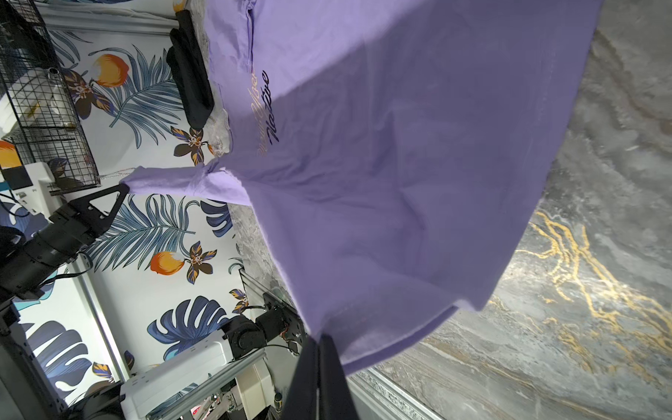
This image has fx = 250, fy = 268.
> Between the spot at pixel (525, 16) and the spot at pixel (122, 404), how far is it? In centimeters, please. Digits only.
71.1
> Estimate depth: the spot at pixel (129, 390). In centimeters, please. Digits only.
43.6
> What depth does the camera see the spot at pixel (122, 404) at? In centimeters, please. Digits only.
42.0
